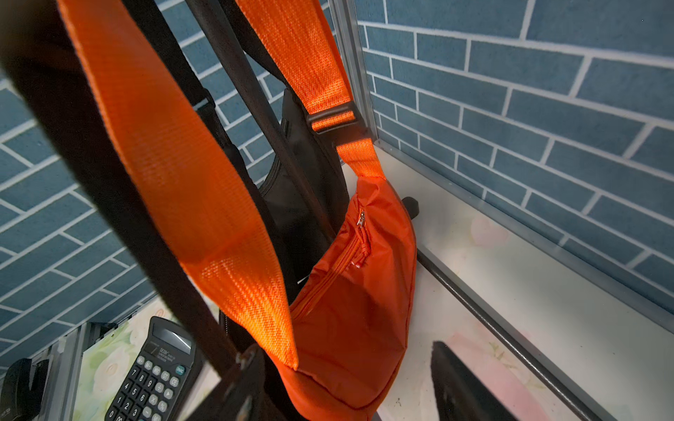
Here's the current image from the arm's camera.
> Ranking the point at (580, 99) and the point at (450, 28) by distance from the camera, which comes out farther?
Looks like the point at (450, 28).
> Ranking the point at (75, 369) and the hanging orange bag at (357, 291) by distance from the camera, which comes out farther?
Looks like the point at (75, 369).
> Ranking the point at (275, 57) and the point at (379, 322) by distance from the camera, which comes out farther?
Looks like the point at (379, 322).
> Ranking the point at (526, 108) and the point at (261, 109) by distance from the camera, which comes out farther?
Looks like the point at (526, 108).
